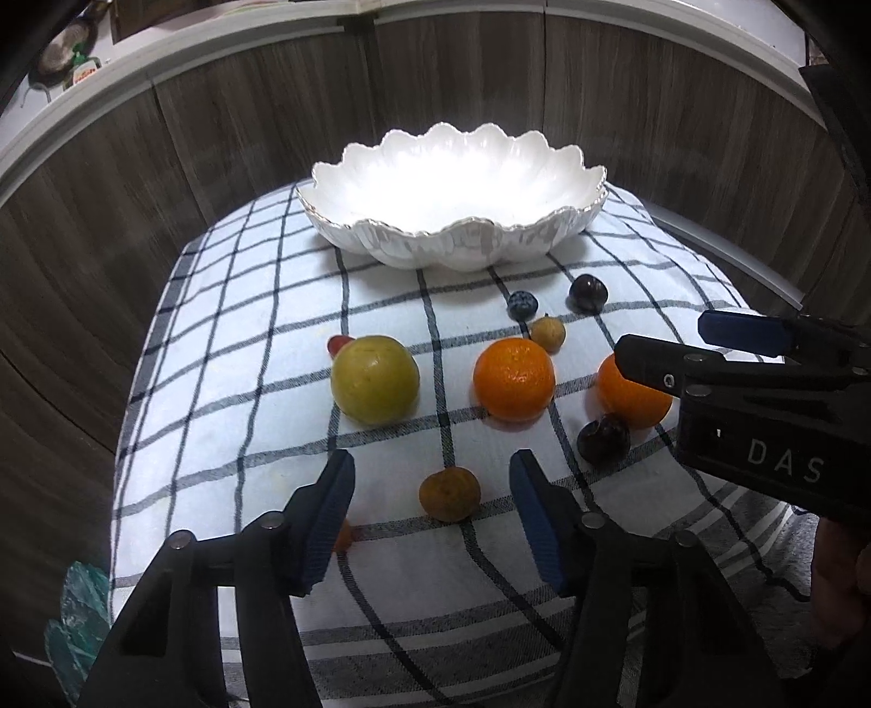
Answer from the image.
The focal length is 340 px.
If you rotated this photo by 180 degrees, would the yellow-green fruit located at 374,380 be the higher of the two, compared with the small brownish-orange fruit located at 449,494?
No.
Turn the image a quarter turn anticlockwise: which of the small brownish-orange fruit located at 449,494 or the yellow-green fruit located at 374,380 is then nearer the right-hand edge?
The small brownish-orange fruit.
